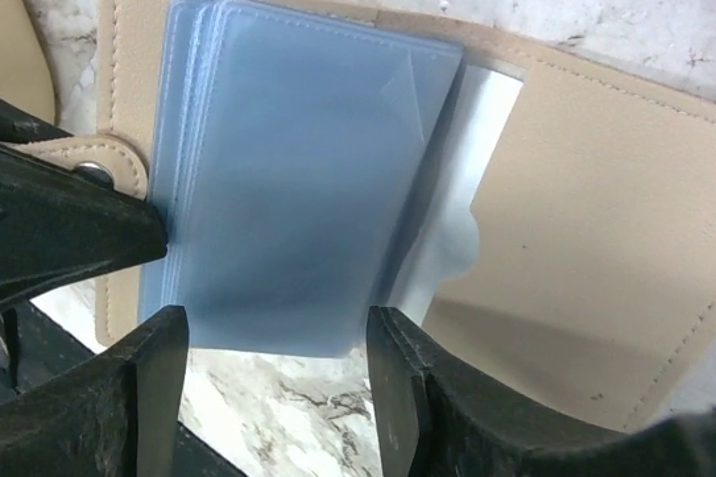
Is the card holder at pixel (612,243) within 50 millimetres of the gripper's line of approach?

Nope

how much distance between gripper fingers and the pale sheet at pixel (488,124)
(Unit: mm)

72

